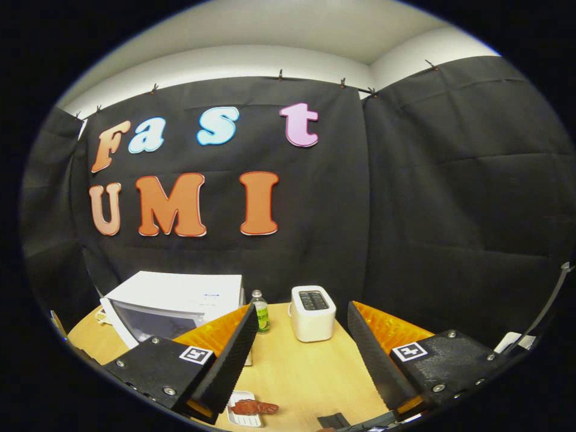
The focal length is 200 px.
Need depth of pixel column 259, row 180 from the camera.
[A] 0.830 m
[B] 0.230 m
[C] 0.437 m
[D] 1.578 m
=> [A]
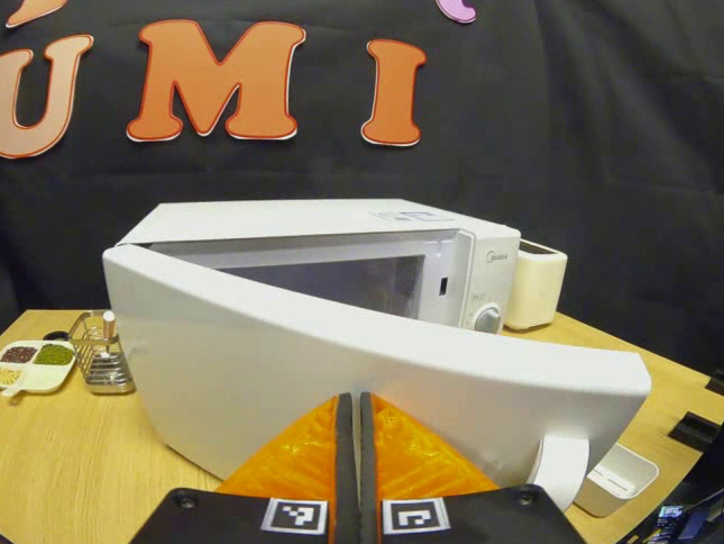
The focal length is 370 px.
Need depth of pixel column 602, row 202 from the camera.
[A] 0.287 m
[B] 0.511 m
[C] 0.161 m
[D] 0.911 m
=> [D]
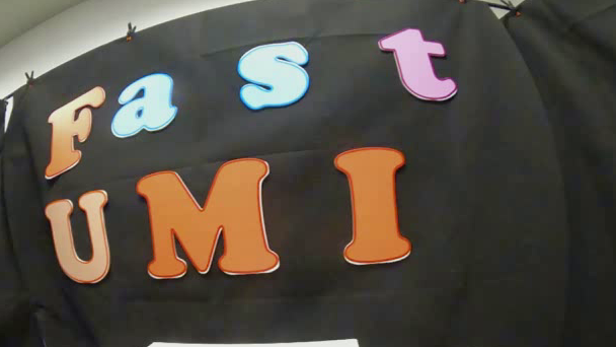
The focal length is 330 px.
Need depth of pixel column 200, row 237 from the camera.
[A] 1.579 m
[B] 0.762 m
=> [B]
